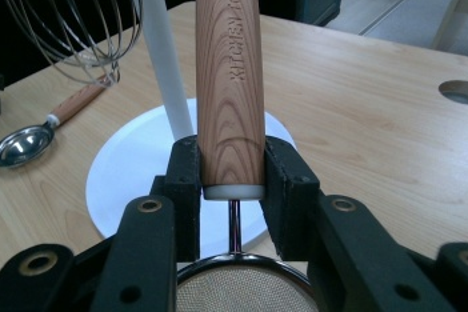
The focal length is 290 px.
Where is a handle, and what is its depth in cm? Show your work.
Position in the image: (228, 24)
Endpoints: (198, 96), (263, 94)
Size in pixels = √((263 - 198)² + (96 - 94)²) = 65 px
Actual size ≈ 2.3 cm
Depth = focal length × actual size / size in pixels = 290 × 2.3 / 65 = 10.3 cm
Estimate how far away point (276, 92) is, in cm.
36.7
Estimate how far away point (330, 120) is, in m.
0.319
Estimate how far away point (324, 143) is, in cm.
29.7
